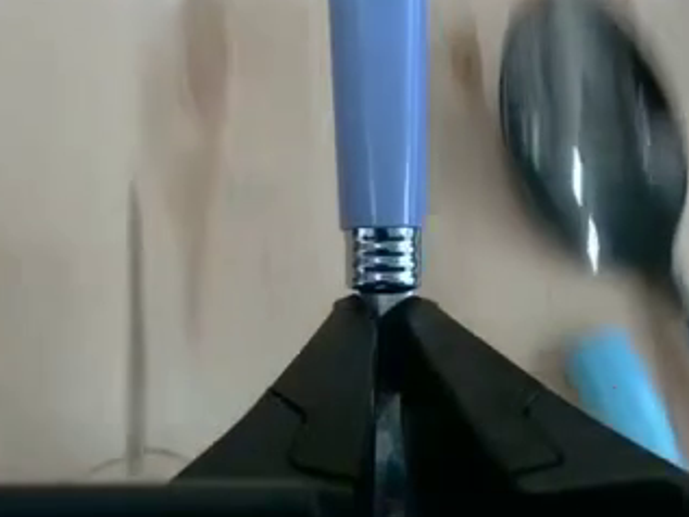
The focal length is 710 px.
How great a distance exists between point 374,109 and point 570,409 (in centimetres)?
5.1

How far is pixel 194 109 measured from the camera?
171mm

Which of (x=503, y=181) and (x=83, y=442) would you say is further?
(x=503, y=181)

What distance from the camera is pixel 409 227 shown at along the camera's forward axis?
4.13 inches

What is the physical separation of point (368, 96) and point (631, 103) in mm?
91

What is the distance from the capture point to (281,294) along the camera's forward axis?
0.163 metres

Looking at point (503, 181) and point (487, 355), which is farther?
point (503, 181)

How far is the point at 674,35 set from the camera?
0.611 ft

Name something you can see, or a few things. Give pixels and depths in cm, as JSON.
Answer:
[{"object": "blue-handled metal utensil", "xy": [379, 40], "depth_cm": 10.2}]

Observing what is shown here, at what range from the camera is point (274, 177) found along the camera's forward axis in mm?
169

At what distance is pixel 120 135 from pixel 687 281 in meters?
0.141

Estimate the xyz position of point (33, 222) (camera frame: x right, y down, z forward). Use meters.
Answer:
(-0.072, -0.008, 0.162)

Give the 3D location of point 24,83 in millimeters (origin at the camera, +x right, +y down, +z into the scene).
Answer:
(-78, -43, 169)

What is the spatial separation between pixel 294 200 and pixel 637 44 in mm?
92

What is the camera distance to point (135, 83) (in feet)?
0.560

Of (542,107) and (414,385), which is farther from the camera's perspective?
(542,107)

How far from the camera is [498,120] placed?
6.95 inches

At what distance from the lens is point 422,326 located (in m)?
0.097
